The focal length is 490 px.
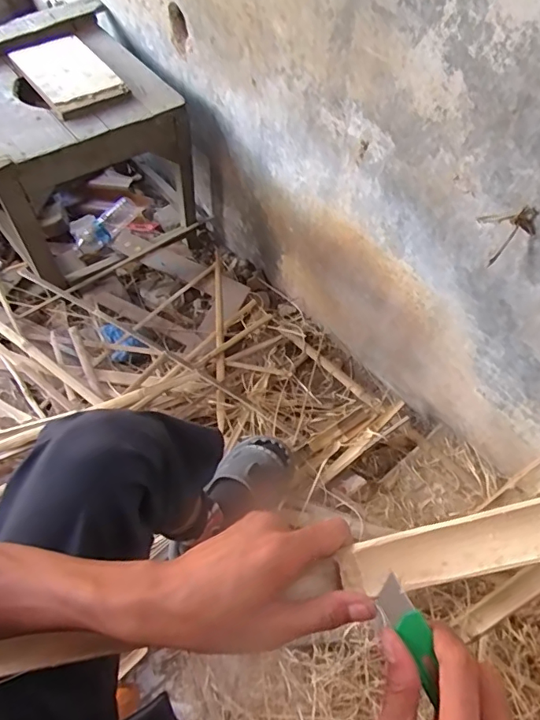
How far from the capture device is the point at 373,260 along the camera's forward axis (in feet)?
3.01

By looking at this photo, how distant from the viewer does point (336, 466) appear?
0.97m

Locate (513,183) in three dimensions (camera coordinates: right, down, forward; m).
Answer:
(0.312, -0.227, 0.613)

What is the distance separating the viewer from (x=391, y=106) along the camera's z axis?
0.69 m

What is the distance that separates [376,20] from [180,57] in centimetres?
53.0

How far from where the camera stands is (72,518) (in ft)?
1.39

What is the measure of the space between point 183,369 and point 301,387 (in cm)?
26.8

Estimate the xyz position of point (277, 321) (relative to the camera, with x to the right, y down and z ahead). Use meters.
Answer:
(0.019, -0.097, 1.199)

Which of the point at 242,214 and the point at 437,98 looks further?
the point at 242,214

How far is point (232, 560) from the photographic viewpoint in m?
0.32

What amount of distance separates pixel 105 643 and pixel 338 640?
519 mm

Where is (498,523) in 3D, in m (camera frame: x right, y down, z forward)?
(0.140, 0.100, 0.299)

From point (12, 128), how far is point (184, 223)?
0.44 metres

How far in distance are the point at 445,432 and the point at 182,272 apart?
0.75m

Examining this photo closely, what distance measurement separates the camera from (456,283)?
0.80 meters

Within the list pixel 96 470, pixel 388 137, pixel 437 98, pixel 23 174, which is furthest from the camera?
pixel 23 174

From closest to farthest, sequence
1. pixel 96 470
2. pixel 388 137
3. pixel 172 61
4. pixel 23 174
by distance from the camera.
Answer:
pixel 96 470 < pixel 388 137 < pixel 23 174 < pixel 172 61

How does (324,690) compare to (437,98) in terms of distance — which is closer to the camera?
(437,98)

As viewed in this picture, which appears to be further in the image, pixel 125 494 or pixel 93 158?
pixel 93 158

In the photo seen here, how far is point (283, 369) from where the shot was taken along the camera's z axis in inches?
44.15

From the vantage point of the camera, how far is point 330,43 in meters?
0.71

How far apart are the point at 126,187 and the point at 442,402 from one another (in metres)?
1.03

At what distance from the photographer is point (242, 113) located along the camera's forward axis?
97.0cm
